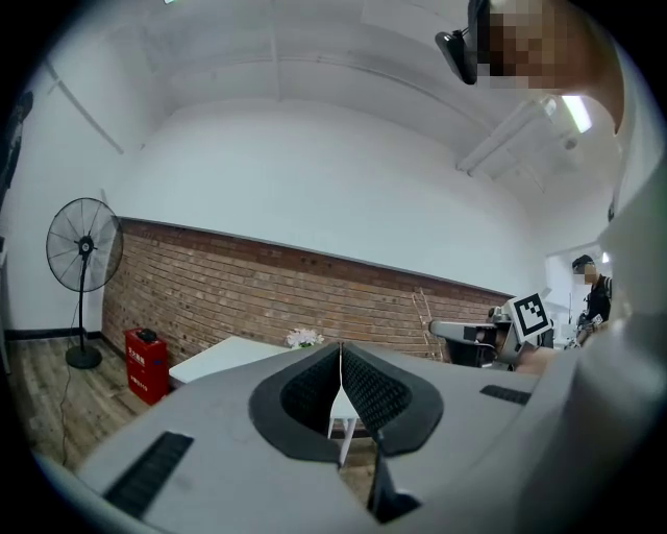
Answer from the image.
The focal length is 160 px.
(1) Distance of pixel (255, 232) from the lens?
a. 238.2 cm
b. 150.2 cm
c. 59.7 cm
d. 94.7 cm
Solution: d
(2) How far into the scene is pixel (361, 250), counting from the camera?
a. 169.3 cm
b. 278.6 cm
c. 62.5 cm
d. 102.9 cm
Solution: d
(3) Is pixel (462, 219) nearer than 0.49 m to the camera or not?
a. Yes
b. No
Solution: b
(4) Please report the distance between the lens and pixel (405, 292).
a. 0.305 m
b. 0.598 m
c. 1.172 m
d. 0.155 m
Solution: c
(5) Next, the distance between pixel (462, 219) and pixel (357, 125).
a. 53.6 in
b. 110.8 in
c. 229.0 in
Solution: a
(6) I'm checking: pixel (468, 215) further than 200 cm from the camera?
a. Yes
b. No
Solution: b
